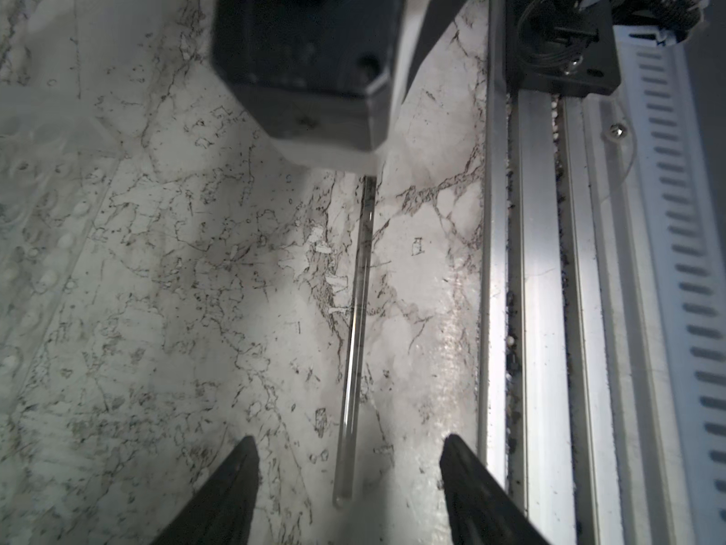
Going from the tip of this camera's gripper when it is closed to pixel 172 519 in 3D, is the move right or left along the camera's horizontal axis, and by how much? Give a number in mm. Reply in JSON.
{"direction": "left", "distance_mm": 36}

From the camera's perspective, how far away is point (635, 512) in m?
0.133

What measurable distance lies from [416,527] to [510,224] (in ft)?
0.483

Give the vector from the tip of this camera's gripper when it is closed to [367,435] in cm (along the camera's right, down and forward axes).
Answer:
(0.7, 1.5, 4.1)

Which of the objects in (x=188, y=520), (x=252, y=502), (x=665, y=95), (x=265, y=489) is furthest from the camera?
(x=665, y=95)

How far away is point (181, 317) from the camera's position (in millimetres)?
144

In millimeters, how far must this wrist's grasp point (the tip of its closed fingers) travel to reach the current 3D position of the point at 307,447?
46

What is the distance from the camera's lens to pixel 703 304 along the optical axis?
167 mm

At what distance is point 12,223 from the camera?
152 millimetres

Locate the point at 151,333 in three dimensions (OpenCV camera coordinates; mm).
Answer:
(-101, 27, 140)

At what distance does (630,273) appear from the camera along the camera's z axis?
17.0 centimetres

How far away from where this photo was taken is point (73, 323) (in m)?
0.139

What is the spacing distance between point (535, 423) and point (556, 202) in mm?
116

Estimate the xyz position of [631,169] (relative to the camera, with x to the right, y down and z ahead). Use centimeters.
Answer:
(16.2, -5.8, 19.3)

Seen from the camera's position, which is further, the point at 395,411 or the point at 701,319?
the point at 701,319

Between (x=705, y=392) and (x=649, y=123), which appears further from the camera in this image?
(x=649, y=123)

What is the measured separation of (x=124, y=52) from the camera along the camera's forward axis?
197 mm

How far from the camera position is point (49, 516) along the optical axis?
0.114 m

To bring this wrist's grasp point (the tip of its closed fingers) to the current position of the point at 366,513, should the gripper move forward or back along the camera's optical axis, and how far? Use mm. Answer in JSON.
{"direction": "forward", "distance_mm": 31}

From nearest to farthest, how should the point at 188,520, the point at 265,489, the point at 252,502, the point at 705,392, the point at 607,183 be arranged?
the point at 188,520
the point at 252,502
the point at 265,489
the point at 705,392
the point at 607,183

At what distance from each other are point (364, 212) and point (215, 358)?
0.103 m

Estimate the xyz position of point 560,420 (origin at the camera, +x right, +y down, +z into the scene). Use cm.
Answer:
(9.1, 6.4, 14.4)

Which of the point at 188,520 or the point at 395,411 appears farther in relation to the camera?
the point at 395,411

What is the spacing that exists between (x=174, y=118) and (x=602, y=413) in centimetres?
27.4

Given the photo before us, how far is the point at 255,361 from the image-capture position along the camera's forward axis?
14.0 centimetres

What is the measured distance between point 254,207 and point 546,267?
6.34 inches

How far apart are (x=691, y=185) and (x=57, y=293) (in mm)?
355
